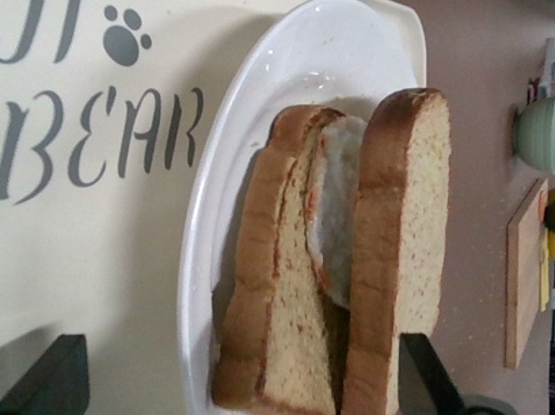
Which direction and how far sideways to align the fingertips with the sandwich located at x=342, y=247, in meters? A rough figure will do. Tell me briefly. From here, 0.04 m right.
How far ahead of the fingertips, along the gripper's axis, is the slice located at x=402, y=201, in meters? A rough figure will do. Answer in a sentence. It's 0.04 m.
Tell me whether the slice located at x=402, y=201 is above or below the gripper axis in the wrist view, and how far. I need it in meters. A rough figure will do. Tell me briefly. Just 0.04 m up.
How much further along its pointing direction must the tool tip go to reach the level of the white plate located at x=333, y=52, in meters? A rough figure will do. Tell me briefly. About 0.09 m, forward only.
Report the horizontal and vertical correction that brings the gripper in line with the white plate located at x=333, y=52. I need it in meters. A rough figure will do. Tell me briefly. 0.04 m right and 0.10 m up in the gripper frame.
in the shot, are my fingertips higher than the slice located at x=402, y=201 No.
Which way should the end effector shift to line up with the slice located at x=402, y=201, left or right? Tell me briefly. Right!
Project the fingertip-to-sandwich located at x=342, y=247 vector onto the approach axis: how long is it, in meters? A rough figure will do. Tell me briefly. 0.06 m more.
